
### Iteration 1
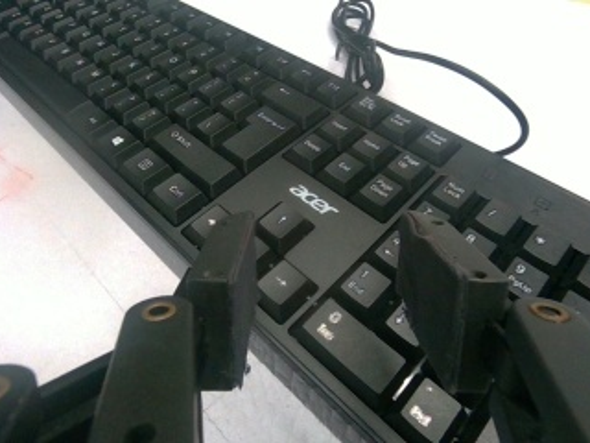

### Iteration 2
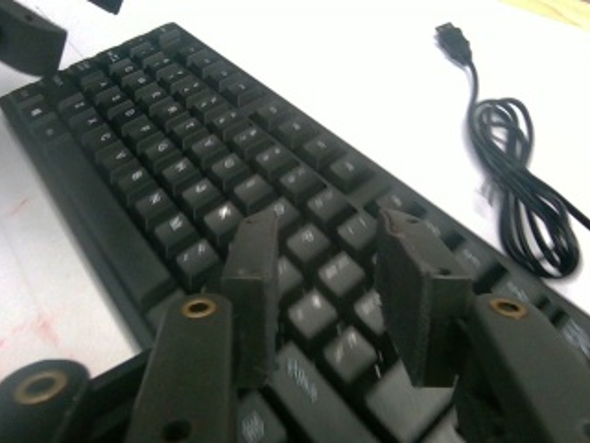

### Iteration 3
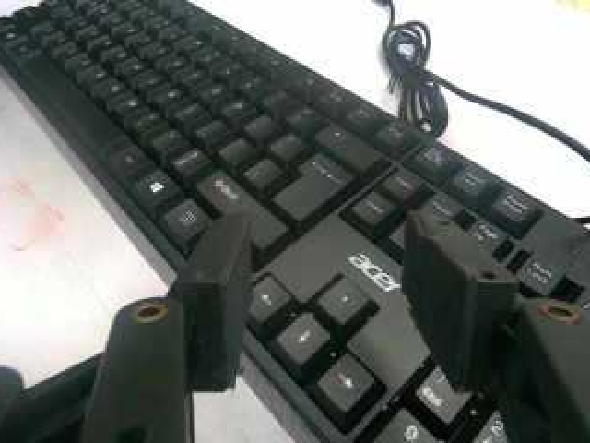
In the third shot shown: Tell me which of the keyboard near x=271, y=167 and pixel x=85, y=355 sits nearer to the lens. pixel x=85, y=355
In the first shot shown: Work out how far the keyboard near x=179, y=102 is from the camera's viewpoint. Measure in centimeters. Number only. 20.6
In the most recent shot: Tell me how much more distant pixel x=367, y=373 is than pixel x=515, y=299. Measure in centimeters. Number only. 5.2
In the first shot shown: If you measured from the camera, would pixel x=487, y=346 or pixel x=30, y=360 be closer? pixel x=487, y=346
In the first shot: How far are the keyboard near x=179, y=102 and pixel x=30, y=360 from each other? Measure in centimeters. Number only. 13.3
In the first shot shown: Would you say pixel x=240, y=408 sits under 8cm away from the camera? no
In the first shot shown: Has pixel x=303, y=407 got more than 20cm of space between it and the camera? no
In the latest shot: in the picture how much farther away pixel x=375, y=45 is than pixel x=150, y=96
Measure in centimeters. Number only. 6.8
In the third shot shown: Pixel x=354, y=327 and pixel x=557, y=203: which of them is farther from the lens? pixel x=557, y=203
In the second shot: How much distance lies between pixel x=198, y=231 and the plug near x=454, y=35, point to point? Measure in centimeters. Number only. 23.1
